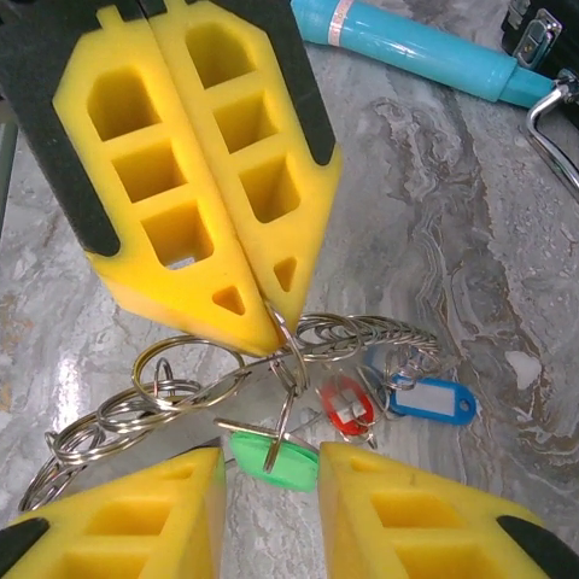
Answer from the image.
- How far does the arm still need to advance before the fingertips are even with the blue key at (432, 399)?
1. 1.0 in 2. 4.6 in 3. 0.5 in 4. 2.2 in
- 2
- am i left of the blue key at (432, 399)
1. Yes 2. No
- 1
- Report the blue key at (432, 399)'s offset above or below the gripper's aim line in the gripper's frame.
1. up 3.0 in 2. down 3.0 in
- 2
